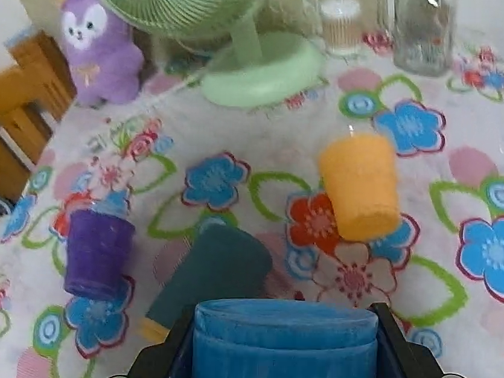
- If this photo were printed mirror-reversed across a two-page spread, which page would the orange plastic cup located at 355,166 be on, left or right?
- left
- With the camera turning rightward, would whatever is at the centre of the current view leave the shot earlier or later than the purple cup located at 101,240?
- later
- Placing cropped thumbnails of the orange plastic cup located at 355,166 and the purple cup located at 101,240 side by side in their original left-to-right order, which would be at the left end, the purple cup located at 101,240 or the orange plastic cup located at 355,166?
- the purple cup
